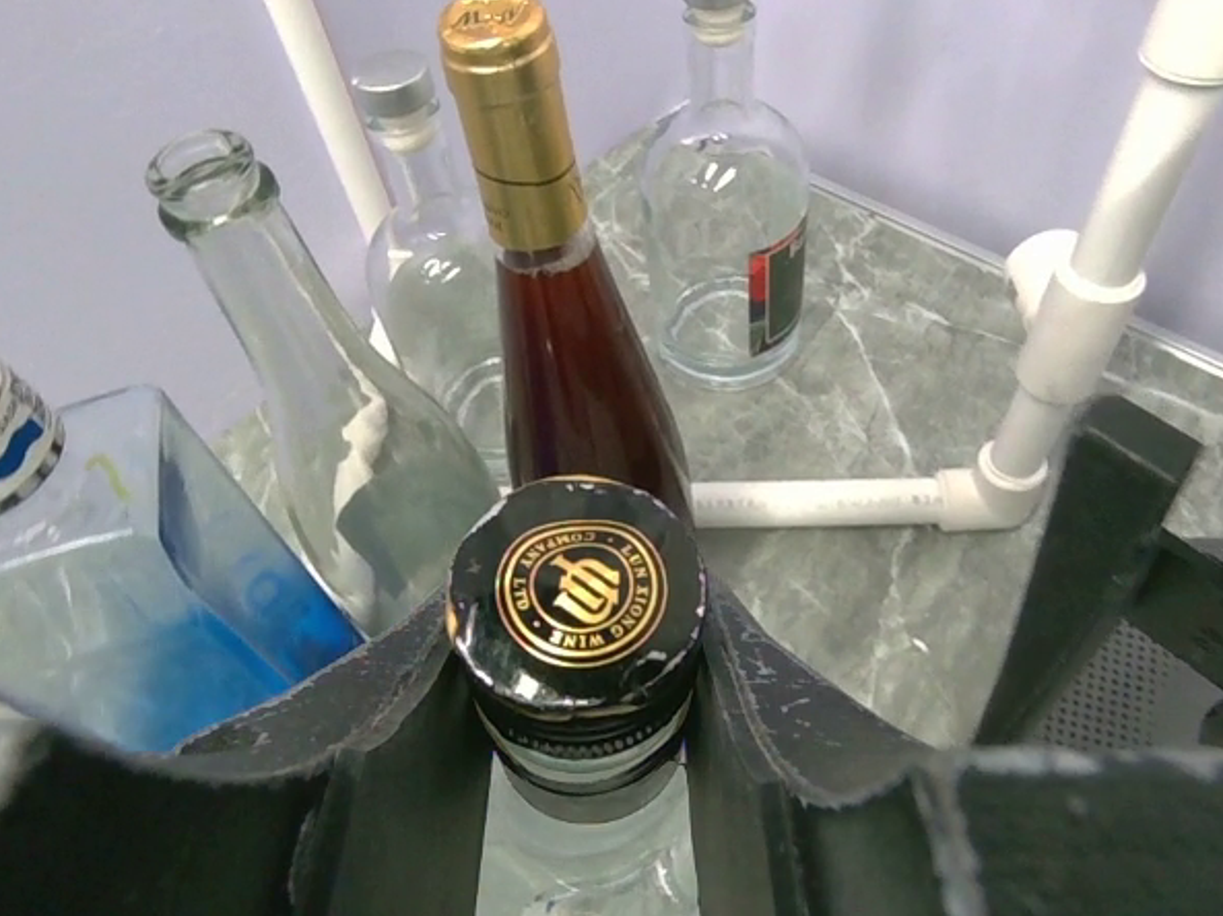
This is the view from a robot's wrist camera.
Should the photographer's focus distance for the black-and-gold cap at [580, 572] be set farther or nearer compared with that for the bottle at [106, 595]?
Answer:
nearer
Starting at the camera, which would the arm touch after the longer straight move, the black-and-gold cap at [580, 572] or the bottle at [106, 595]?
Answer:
the bottle
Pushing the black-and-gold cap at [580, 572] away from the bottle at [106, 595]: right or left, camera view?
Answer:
right
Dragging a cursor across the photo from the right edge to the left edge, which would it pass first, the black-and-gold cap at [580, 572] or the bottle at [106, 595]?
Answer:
the black-and-gold cap
